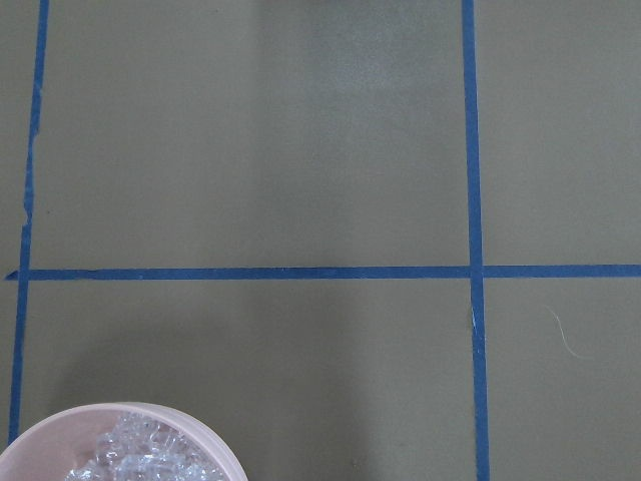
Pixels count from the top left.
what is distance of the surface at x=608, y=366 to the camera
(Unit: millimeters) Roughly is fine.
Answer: 367 mm.
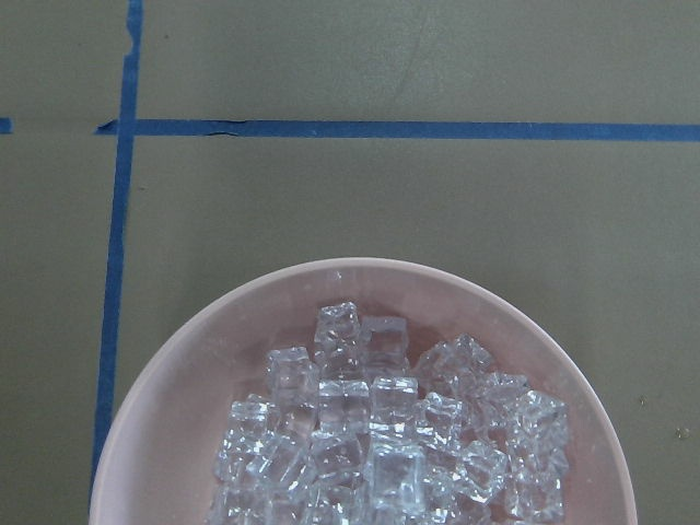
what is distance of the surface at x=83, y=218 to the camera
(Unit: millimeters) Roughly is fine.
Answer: 304 mm.
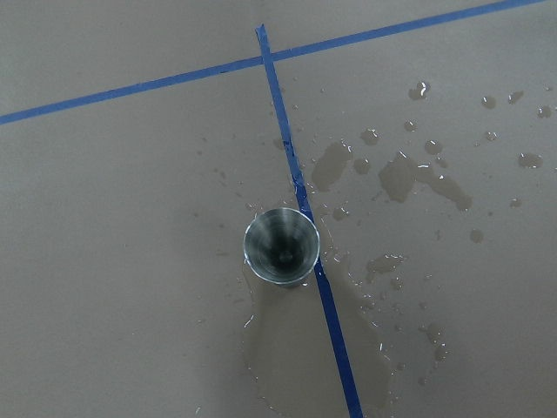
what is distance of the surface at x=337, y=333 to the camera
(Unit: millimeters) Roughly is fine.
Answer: 346 mm.
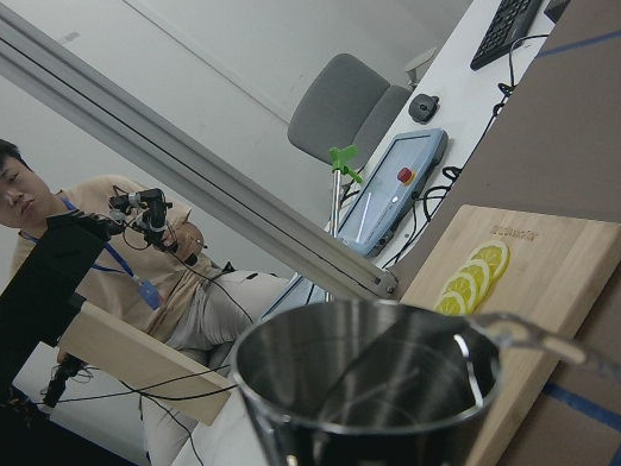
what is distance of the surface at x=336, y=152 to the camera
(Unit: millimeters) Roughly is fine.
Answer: 1344 mm.
